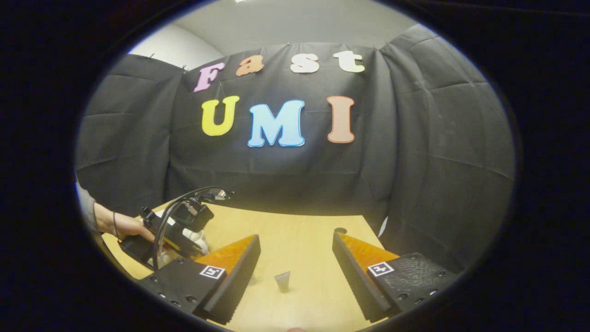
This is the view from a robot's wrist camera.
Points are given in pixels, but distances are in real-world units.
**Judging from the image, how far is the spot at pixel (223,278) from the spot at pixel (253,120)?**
roughly 0.909 metres

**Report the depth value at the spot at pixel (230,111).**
roughly 0.827 metres

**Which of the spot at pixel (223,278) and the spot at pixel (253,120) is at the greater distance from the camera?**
the spot at pixel (253,120)

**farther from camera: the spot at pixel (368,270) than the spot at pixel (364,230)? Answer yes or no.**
no

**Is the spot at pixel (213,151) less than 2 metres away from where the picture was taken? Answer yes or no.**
yes

